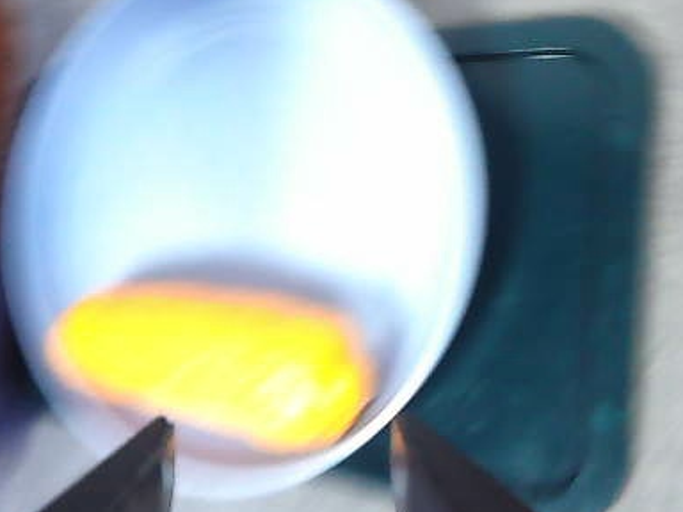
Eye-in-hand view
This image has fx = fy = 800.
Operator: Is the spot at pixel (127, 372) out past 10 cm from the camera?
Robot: Yes
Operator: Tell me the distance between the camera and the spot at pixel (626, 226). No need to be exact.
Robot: 25 cm
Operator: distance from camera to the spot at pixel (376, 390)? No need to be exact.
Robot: 26 cm
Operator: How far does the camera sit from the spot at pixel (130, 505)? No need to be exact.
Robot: 9 cm
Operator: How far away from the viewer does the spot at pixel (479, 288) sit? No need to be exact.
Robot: 27 cm
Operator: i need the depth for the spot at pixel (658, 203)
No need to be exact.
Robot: 25 cm
